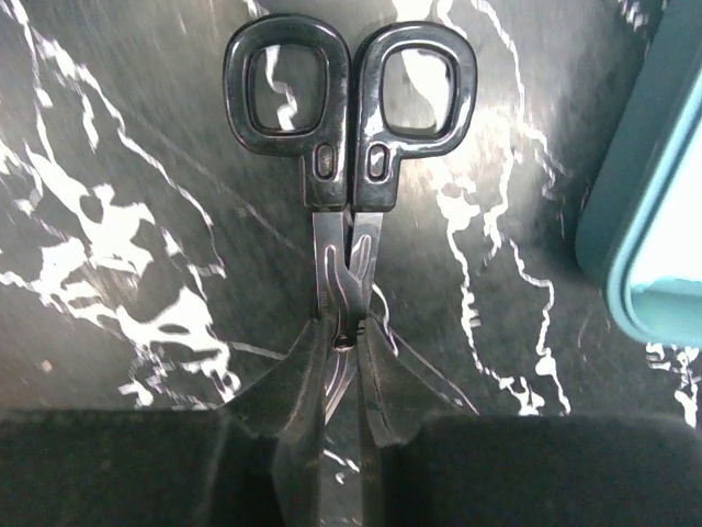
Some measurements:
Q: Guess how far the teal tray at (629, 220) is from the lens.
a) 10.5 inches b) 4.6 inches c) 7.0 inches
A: b
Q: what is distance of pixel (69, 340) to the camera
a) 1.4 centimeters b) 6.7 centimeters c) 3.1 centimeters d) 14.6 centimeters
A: d
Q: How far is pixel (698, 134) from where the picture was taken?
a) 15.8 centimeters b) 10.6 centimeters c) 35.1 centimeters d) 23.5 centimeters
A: b
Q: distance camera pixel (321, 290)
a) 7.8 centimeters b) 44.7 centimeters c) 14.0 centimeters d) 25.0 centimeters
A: c
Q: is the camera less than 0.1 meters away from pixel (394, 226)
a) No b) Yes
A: a
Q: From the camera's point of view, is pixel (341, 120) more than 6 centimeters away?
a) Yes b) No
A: a
